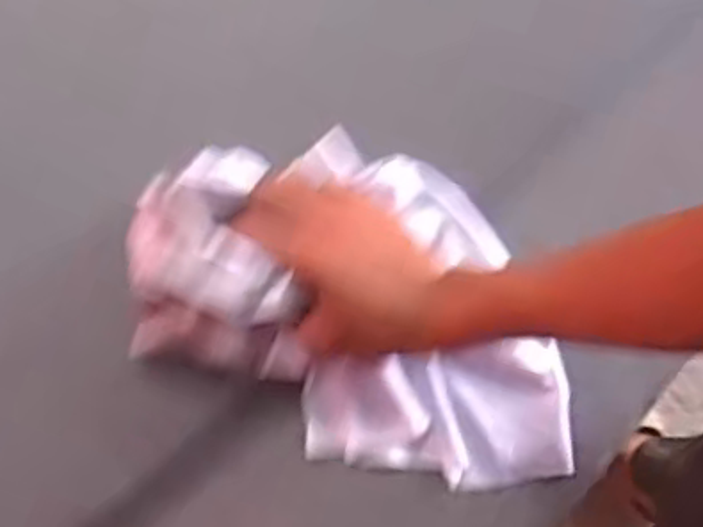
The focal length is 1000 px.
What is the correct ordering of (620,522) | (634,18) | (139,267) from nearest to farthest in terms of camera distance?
(139,267), (634,18), (620,522)

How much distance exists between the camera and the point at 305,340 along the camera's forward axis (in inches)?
24.41

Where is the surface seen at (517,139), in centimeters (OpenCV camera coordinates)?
(11.8, -8.8, 71.2)

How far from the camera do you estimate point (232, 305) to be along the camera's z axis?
1.964 feet

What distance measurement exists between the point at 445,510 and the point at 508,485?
1.72 inches

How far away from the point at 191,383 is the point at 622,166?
0.332m

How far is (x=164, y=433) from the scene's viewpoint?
0.659 metres

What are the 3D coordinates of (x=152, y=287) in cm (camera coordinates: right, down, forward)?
(-11.8, 1.4, 59.6)

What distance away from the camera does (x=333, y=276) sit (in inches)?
23.51

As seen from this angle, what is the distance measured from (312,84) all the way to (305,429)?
0.245 meters

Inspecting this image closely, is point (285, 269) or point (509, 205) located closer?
point (285, 269)

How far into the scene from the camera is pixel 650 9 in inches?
27.30

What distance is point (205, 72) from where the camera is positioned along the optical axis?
0.717m

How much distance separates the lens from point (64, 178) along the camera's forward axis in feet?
2.353

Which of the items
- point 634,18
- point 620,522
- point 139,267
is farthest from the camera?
point 620,522

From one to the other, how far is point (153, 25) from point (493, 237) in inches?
11.09

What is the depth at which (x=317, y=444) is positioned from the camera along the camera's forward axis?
65.8 centimetres

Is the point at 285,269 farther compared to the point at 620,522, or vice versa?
the point at 620,522

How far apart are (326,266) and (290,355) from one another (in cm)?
7.0

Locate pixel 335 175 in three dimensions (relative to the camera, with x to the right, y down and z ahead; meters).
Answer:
(-0.010, -0.058, 0.654)

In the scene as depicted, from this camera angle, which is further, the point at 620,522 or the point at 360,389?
the point at 620,522

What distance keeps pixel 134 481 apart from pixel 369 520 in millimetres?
155

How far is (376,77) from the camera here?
71.1 cm
